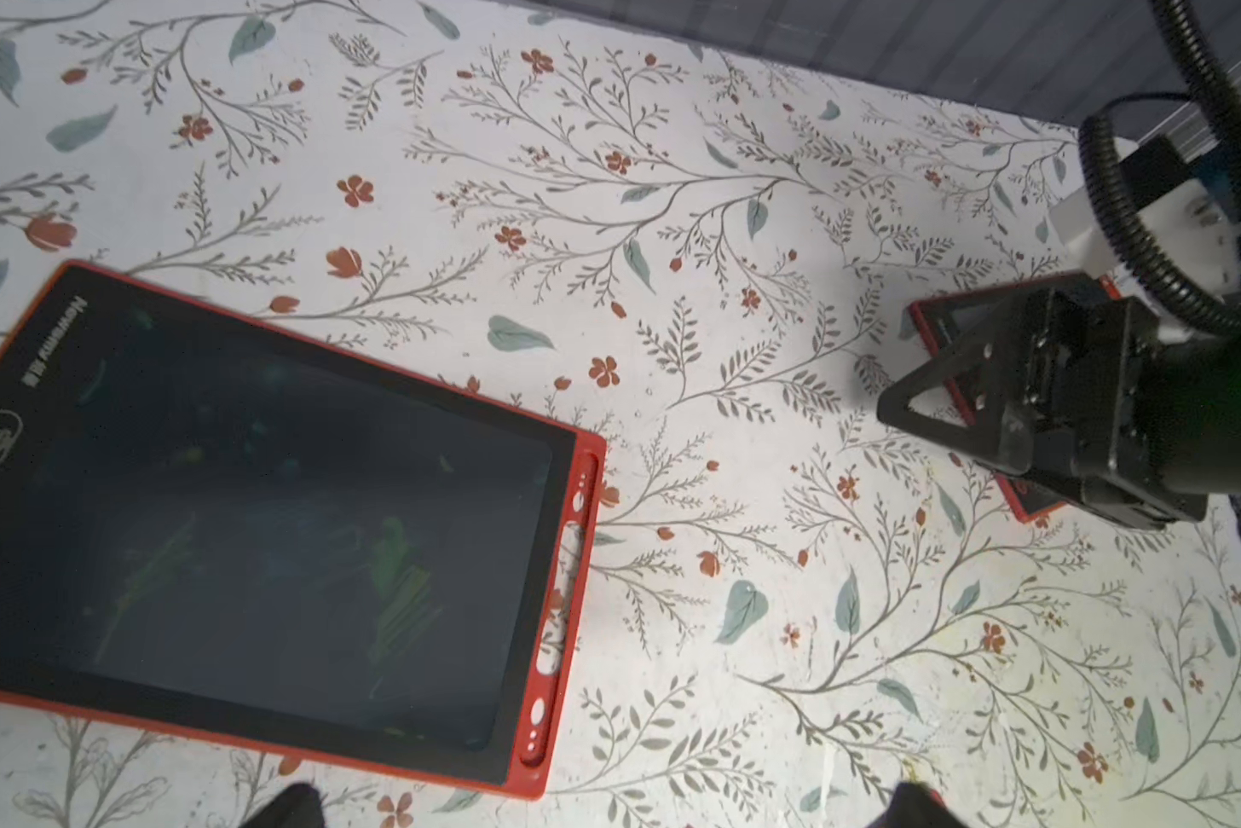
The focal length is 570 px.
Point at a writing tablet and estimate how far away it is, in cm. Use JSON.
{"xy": [211, 531], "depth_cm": 20.4}
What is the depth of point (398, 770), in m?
0.20
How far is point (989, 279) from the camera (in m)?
0.41
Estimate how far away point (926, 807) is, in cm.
8.5
